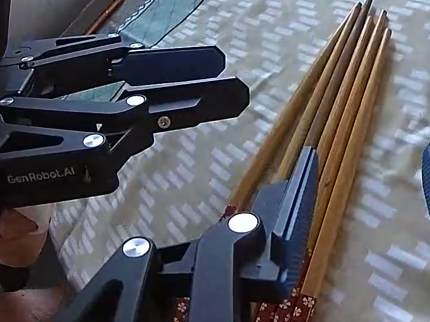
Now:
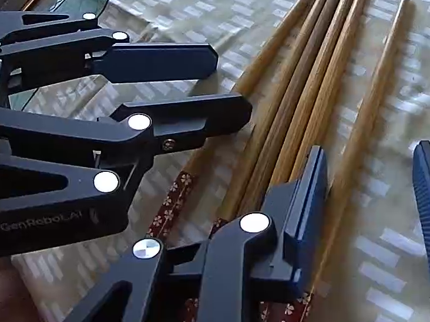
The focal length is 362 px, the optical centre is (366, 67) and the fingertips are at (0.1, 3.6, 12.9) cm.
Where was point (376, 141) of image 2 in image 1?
[385, 171]
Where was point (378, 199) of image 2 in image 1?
[386, 221]
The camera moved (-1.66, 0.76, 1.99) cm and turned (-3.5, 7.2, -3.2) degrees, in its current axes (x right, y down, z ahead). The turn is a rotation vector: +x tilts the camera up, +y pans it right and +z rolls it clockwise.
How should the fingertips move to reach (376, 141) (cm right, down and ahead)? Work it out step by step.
Same point in image 1: (385, 171)
Lens distortion: small
Corrected for the turn = (385, 171) rotated by (3.5, -7.2, 3.2) degrees = (334, 147)
Disparity in x = 334 - 376 = -42 px
Pixels from centre = 334 - 366 = -32 px
Depth = (focal length * move right - pixels from centre * move ahead) / disparity = (362 * (-1.66) - (-32) * 1.99) / (-42) = (-600.92 - (-63.68)) / (-42) = -537.24 / (-42) = 12.8 cm
Right of the camera = (x - centre x) * depth / focal length = (376 - 366) * 12.8 / 362 = 0.4 cm
Down from the camera = (y - centre y) * depth / focal length = (141 - 67) * 12.8 / 362 = 2.6 cm
Offset = (right, down, depth) - fingertips = (0.4, 2.6, 12.8) - (0.1, 3.6, 12.9) = (0.3, -1.0, -0.1) cm
Between the fingers? yes
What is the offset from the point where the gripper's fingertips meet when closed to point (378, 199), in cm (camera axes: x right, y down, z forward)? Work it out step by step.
Same point in image 1: (386, 221)
Lens distortion: significant, but it mostly cancels in the depth
Corrected for the turn = (386, 221) rotated by (3.5, -7.2, 3.2) degrees = (333, 195)
Disparity in x = 333 - 378 = -45 px
Pixels from centre = 333 - 366 = -33 px
Depth = (focal length * move right - pixels from centre * move ahead) / disparity = (362 * (-1.66) - (-33) * 1.99) / (-45) = (-600.92 - (-65.67)) / (-45) = -535.25 / (-45) = 11.9 cm
Right of the camera: about 0.4 cm
Down from the camera: about 4.6 cm
Offset = (right, down, depth) - fingertips = (0.4, 4.6, 11.9) - (0.1, 3.6, 12.9) = (0.3, 1.0, -1.0) cm
Between the fingers? yes
